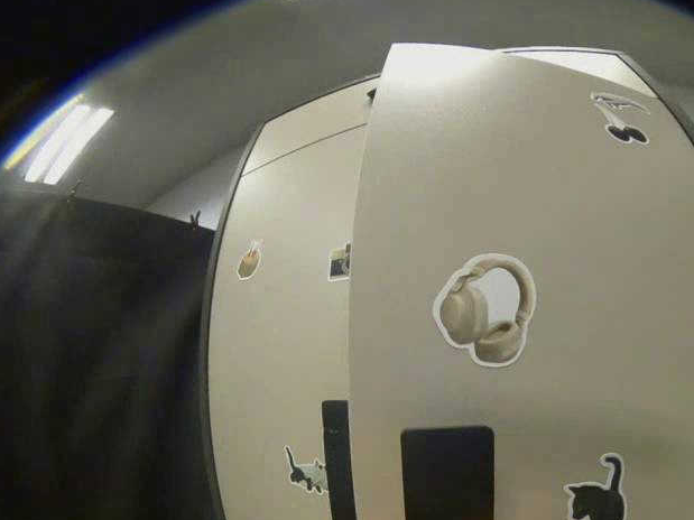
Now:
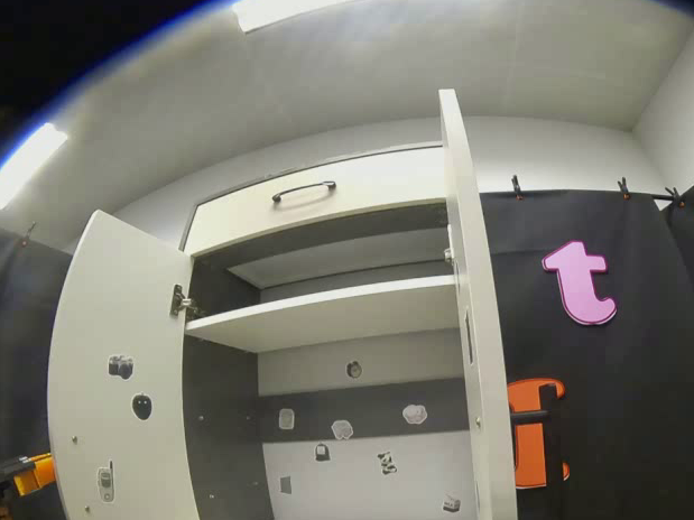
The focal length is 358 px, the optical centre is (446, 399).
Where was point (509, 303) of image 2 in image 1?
hidden
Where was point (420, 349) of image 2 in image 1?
hidden
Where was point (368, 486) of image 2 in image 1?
hidden
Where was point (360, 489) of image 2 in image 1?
hidden
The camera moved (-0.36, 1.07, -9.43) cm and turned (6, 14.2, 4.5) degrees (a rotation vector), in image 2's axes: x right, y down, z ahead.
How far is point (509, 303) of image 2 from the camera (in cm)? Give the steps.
In image 1: hidden, so can't triangulate
Depth ≈ 87.0 cm
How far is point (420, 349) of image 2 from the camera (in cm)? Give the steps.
In image 1: hidden, so can't triangulate
Depth ≈ 73.7 cm
